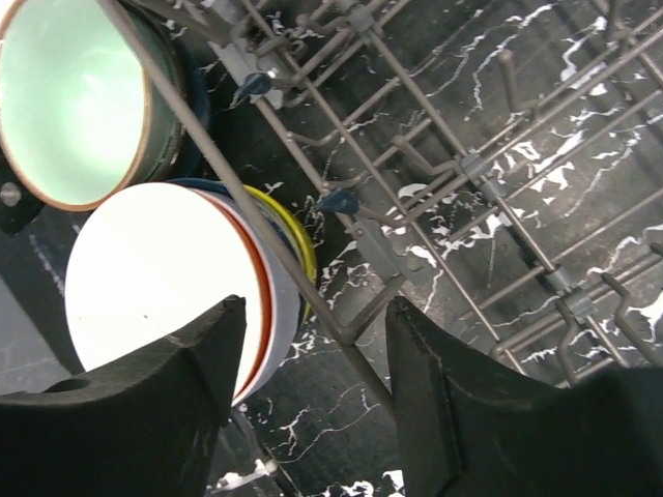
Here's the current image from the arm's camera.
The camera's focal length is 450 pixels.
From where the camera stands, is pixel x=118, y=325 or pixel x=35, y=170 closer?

Pixel x=118, y=325.

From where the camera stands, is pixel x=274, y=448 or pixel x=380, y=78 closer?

Pixel x=380, y=78.

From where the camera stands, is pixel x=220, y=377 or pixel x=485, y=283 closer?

Pixel x=220, y=377.

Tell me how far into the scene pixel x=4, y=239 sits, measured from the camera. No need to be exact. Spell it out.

Forty centimetres.

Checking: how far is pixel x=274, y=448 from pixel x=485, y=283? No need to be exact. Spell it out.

Twenty centimetres.

